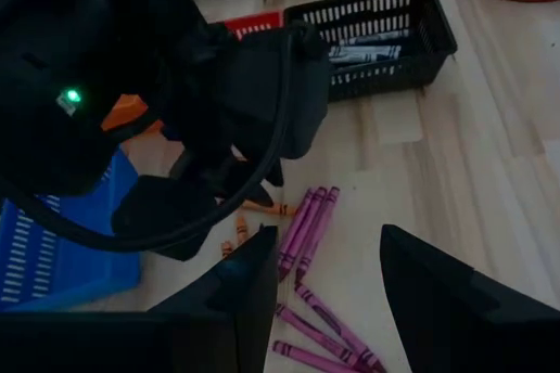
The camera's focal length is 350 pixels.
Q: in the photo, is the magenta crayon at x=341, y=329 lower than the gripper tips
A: yes
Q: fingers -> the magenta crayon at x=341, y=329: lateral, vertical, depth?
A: 2.2 centimetres right / 14.1 centimetres down / 11.0 centimetres forward
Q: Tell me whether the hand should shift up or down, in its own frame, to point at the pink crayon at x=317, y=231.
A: down
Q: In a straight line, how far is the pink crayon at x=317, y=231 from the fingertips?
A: 19.5 centimetres
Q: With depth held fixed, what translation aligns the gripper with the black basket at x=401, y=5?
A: 10.0 centimetres right / 9.7 centimetres up
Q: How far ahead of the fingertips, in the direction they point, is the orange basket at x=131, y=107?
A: 27.1 centimetres
